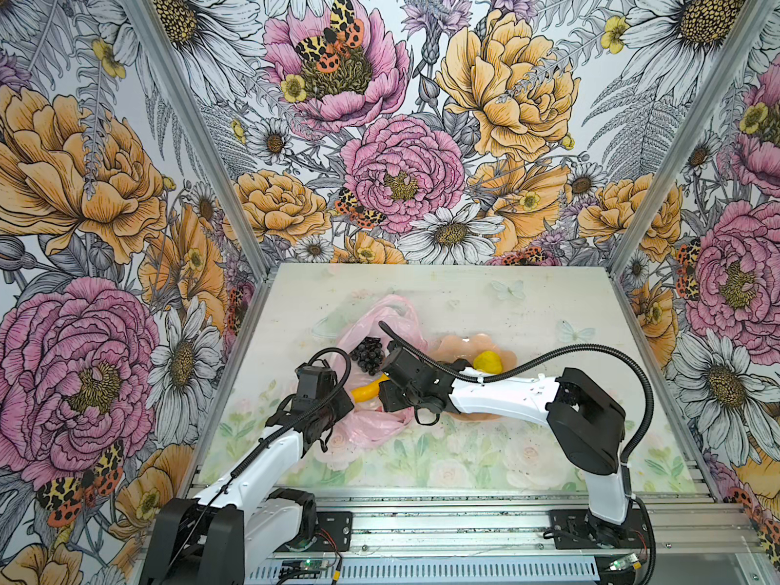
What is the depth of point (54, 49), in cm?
56.7
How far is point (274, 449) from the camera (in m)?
0.550
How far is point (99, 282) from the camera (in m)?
0.645
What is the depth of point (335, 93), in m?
0.862
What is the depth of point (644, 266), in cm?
112.8
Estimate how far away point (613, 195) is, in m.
1.073
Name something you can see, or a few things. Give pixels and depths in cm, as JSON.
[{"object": "aluminium front rail", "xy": [458, 522], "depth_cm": 78.3}]
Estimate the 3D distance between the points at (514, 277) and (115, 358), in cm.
104.9
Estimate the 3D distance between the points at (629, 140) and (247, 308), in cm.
120.1
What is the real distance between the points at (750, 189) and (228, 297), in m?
1.299
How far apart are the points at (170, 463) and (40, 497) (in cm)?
28.1
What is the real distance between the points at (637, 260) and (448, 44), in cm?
83.6
